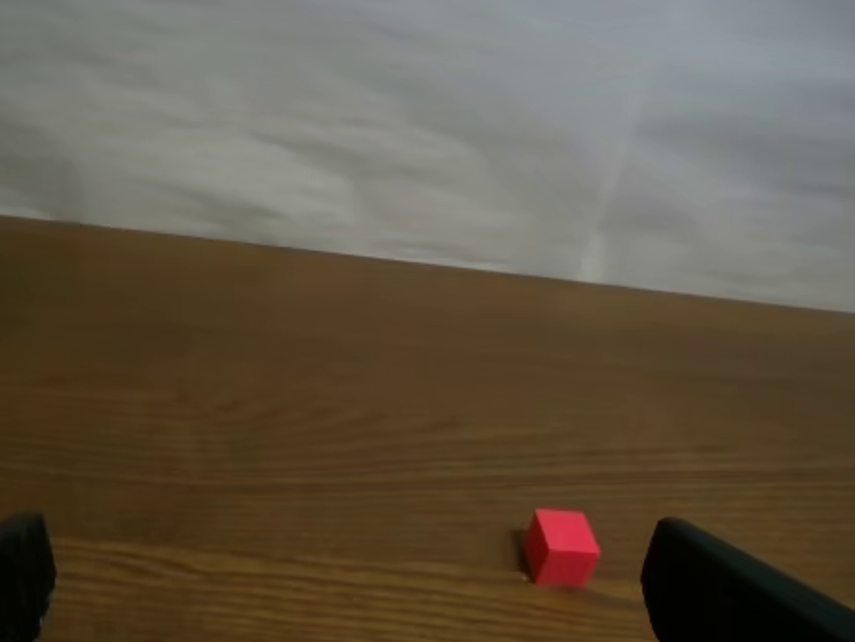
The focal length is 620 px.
**In gripper-forward terms, how far away is the small red cube from the tips? Tell me briefly.**
The small red cube: 6.1 in.

**Relative to the gripper, how far over to the left or right is the small red cube? Tell me briefly.**
3.9 in to the right.

